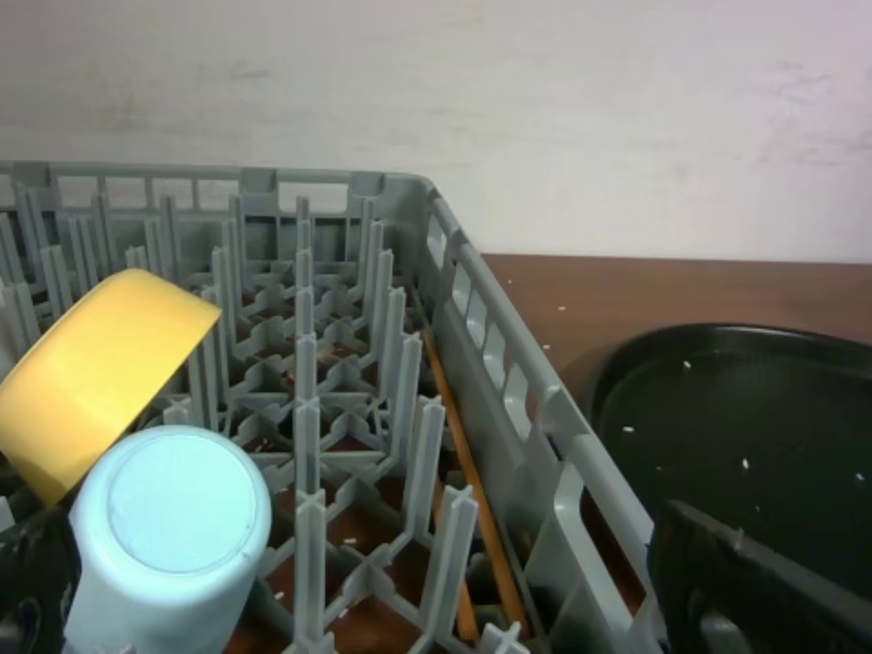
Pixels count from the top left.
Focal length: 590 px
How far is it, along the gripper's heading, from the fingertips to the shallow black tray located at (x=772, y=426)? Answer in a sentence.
Ignoring sideways offset, the shallow black tray located at (x=772, y=426) is ahead of the fingertips along the gripper's axis by 26.5 cm.
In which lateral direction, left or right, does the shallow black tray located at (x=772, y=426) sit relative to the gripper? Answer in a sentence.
Relative to my fingers, the shallow black tray located at (x=772, y=426) is on my right.
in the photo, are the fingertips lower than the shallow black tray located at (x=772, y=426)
Yes.
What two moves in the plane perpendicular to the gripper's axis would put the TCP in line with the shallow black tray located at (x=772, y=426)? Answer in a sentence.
The in-plane displacement from the gripper axis to the shallow black tray located at (x=772, y=426) amounts to 28.1 cm right and 16.7 cm down.
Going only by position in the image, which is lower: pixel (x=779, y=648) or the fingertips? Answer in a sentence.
Pixel (x=779, y=648) is lower in the image.
